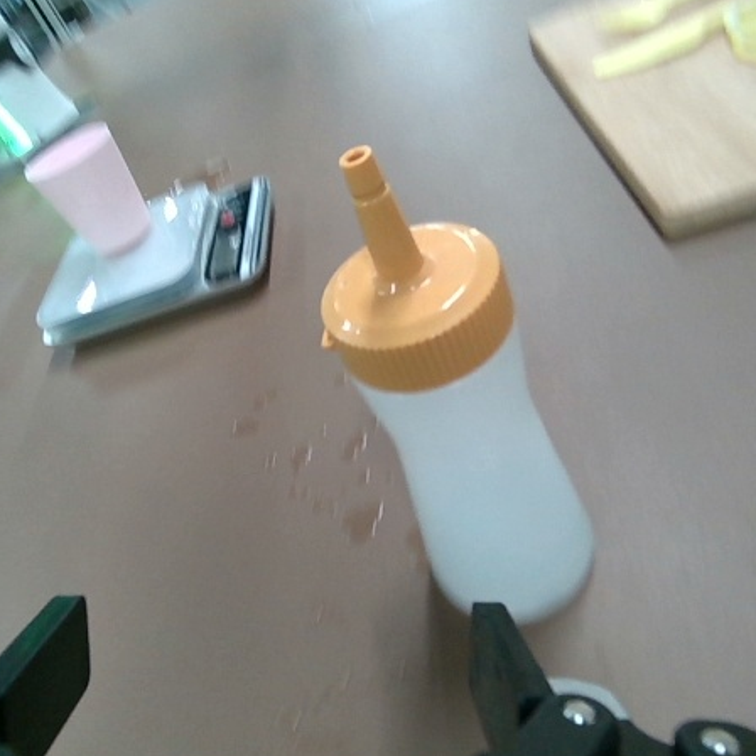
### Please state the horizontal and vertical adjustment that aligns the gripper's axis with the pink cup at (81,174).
Left by 174 mm; up by 174 mm.

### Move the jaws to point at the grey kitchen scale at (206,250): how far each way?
Left by 84 mm; up by 118 mm.

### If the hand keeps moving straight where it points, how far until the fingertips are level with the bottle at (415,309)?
15 mm.

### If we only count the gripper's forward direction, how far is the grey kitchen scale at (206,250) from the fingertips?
380 mm.

